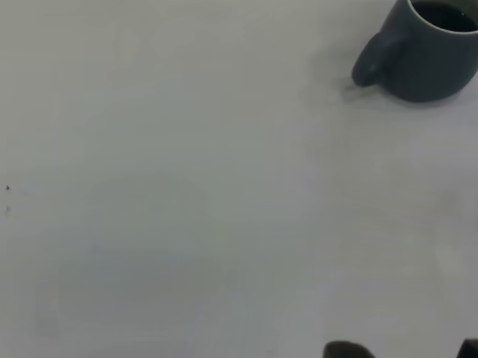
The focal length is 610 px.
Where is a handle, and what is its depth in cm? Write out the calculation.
Position in the image: (379, 54)
Endpoints: (356, 84), (396, 31)
Span in the image = sqrt((396 - 356)**2 + (84 - 31)**2) = 66 px
Actual span ~ 5.9 cm
Distance = focal length * actual span / span in the image = 610 * 5.9 / 66 = 54.5 cm
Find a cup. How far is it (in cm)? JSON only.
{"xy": [427, 51], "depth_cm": 52.0}
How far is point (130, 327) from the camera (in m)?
0.481
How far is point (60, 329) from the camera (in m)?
0.481
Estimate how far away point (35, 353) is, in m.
0.473
